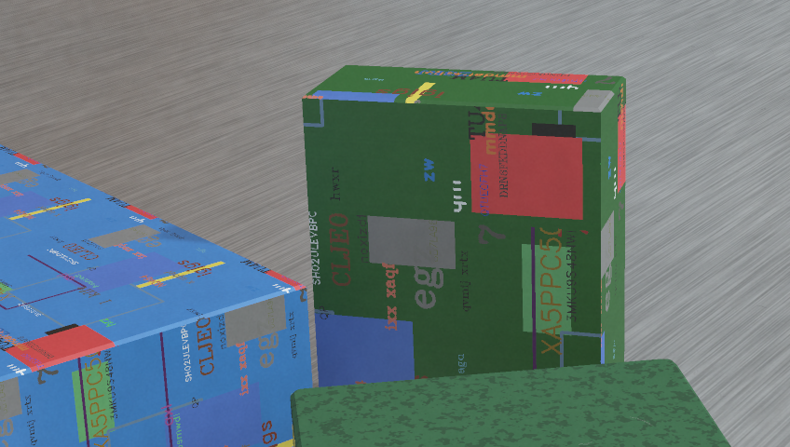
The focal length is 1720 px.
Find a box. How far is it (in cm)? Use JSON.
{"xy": [465, 222], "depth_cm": 41.7}
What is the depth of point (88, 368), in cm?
37.4
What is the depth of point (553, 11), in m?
0.92
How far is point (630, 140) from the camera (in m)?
0.69
